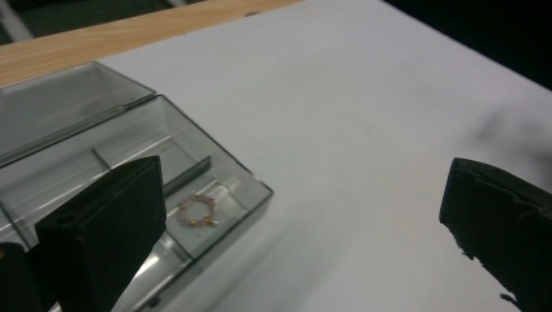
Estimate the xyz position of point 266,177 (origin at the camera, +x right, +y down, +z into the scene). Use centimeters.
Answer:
(-0.9, 1.9, 24.8)

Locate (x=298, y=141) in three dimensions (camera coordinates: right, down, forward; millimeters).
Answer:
(23, -15, 283)

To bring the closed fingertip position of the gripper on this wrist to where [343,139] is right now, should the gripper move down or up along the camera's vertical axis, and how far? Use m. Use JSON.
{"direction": "up", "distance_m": 0.025}

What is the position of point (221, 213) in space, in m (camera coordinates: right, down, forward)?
(-0.042, 0.044, 0.217)

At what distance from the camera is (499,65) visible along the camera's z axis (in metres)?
0.478

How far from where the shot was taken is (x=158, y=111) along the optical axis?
0.232 meters

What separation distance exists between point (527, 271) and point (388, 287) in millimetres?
168

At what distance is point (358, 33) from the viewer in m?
0.454

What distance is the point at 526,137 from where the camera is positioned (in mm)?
362

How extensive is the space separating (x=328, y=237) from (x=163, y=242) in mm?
124

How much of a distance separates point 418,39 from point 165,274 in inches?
20.21

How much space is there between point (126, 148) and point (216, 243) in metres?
0.129

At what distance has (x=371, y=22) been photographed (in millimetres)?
485

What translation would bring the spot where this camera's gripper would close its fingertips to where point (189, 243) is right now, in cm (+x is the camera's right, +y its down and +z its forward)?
(-7.1, 5.5, 8.7)

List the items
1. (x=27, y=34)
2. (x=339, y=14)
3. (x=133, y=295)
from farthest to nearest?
(x=27, y=34) > (x=339, y=14) > (x=133, y=295)

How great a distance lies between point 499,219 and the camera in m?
0.066

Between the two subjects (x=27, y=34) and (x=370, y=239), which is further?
(x=27, y=34)

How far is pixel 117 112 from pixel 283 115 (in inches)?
6.16

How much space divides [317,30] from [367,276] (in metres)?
0.359

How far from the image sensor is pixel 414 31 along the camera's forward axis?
1.628ft

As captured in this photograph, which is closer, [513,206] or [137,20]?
[513,206]

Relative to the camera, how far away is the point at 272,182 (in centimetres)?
24.6

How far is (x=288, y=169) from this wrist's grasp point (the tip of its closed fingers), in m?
0.145

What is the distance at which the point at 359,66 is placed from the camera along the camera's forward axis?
0.390 meters

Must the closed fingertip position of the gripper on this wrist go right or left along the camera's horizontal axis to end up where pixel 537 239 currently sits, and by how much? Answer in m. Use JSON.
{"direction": "right", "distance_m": 0.044}

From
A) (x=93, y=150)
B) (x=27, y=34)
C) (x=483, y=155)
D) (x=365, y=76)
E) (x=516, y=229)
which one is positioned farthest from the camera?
(x=27, y=34)

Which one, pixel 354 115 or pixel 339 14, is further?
pixel 339 14
